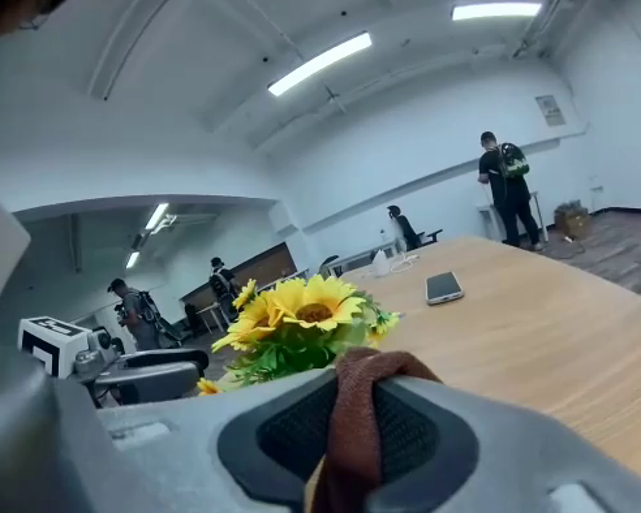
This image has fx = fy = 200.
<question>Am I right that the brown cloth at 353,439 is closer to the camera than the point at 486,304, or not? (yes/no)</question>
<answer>yes</answer>
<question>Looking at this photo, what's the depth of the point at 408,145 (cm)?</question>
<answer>About 270.2 centimeters.</answer>
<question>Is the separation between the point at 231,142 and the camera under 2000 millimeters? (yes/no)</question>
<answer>no</answer>
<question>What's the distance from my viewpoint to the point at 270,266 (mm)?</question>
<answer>It's roughly 4265 millimeters from the lens.</answer>
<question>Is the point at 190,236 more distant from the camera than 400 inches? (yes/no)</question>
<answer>no</answer>
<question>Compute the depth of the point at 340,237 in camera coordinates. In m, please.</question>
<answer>It's 3.580 meters away.</answer>
